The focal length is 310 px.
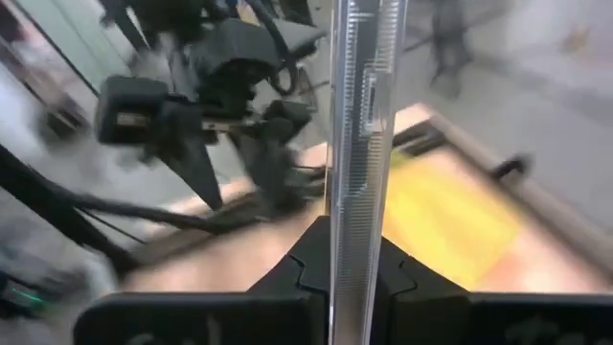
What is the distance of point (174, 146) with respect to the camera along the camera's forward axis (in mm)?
241

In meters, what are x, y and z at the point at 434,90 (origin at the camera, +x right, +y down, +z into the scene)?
(0.973, -0.645, 2.373)

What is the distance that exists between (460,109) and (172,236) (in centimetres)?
206.0

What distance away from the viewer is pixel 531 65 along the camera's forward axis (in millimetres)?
2251

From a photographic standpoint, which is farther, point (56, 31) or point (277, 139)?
point (56, 31)

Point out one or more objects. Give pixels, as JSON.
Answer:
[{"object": "clear jewel case", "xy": [363, 115]}]

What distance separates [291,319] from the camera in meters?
0.035

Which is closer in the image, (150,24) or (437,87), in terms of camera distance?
(150,24)

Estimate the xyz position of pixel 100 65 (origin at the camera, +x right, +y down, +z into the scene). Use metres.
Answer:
(-2.439, -1.285, 3.627)

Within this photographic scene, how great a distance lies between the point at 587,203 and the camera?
139.4 centimetres

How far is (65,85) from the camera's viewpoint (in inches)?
136.72

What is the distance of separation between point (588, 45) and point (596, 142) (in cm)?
106.3

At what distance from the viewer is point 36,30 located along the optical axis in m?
3.193

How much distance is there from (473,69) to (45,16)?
163.31 inches

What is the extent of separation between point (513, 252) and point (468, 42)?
2849 millimetres

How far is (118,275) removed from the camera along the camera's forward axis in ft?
2.075

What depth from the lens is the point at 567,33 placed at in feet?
7.664

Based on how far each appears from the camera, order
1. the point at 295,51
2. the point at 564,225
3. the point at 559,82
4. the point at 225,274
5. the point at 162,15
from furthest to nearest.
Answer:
the point at 559,82 → the point at 295,51 → the point at 225,274 → the point at 564,225 → the point at 162,15
